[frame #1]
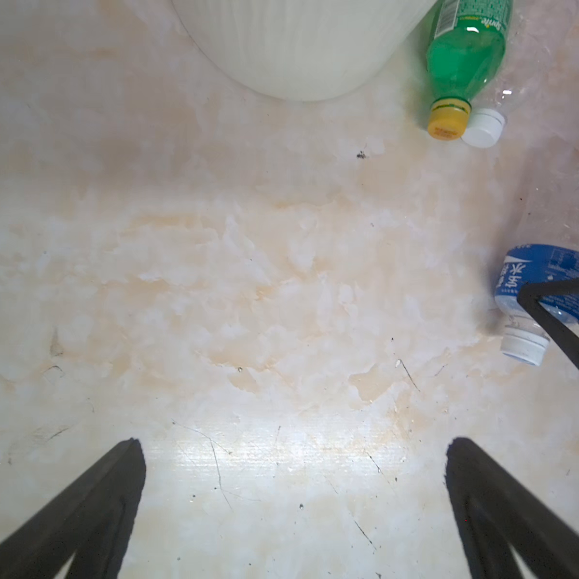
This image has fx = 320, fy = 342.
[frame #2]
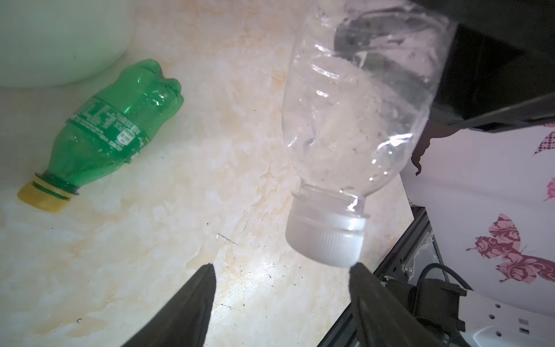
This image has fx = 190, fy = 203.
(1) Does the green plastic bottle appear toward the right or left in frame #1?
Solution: right
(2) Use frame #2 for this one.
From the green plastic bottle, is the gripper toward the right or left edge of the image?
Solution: right
